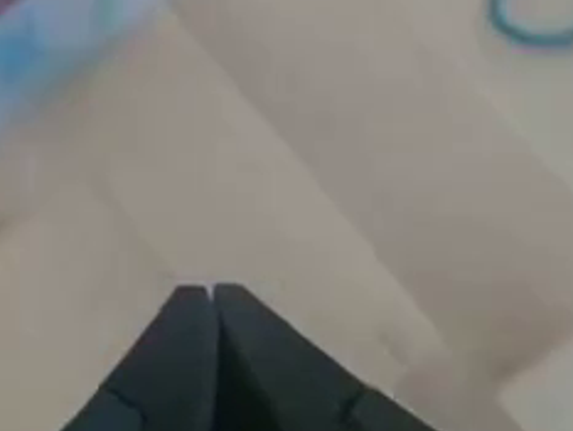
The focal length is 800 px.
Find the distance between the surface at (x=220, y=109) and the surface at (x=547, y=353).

about 10.5cm

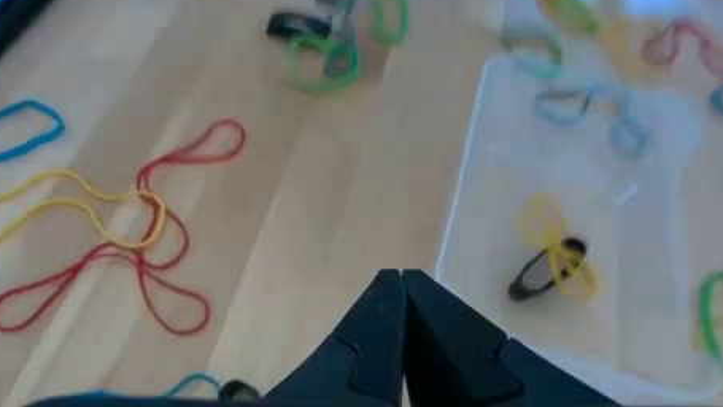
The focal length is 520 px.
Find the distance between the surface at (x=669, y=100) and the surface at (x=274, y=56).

about 34.7cm

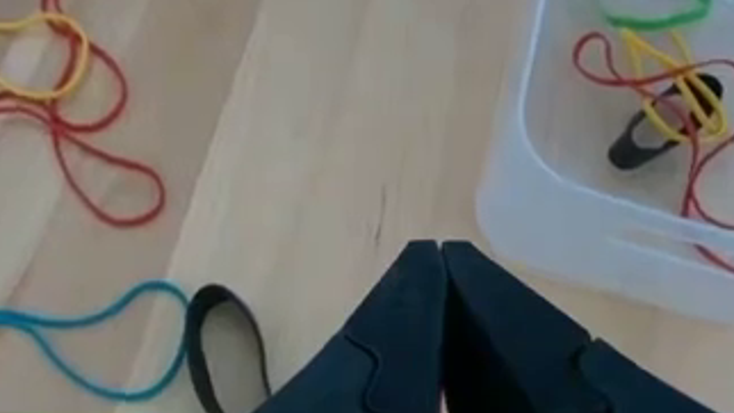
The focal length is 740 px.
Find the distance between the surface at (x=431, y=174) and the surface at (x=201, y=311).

about 10.8cm

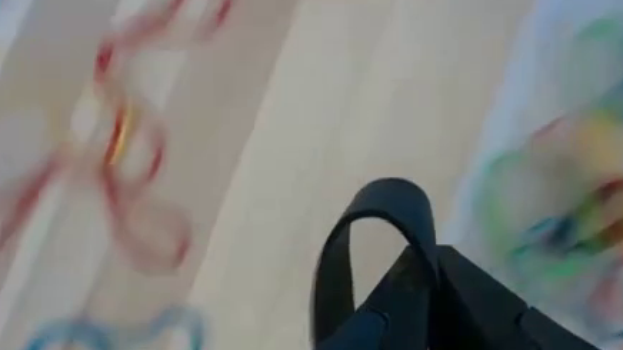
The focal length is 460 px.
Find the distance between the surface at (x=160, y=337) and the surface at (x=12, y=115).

about 14.5cm

